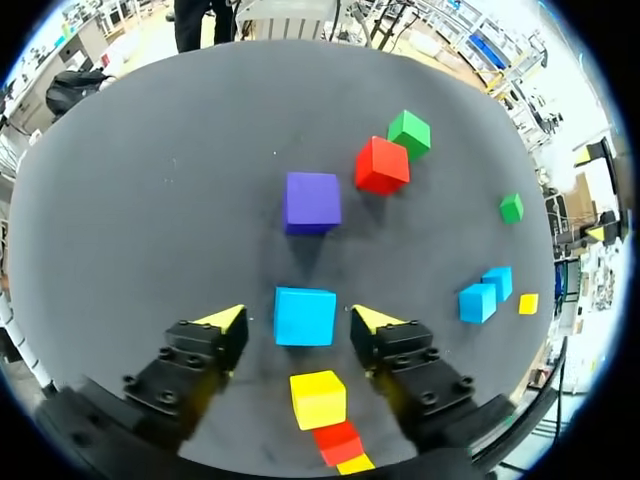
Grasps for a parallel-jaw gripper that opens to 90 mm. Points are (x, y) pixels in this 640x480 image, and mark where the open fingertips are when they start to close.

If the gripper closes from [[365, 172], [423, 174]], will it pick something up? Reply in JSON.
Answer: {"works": false, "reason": "finger_hits_object"}

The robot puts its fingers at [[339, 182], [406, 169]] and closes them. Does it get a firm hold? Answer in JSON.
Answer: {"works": true}

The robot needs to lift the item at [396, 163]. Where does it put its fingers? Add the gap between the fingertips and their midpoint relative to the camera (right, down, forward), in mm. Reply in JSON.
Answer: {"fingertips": [[366, 141], [378, 207]], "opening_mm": 58, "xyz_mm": [52, -47, 153]}

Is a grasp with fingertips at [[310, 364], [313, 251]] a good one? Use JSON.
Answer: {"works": true}

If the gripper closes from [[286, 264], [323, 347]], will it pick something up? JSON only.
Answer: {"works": true}

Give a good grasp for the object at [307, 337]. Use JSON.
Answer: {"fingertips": [[256, 309], [338, 310]]}

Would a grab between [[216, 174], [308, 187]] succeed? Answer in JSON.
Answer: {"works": false, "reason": "finger_hits_object"}

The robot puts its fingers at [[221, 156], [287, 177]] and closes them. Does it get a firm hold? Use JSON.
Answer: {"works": false, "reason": "finger_hits_object"}

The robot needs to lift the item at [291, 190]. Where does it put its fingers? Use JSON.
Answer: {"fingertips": [[266, 209], [344, 211]]}

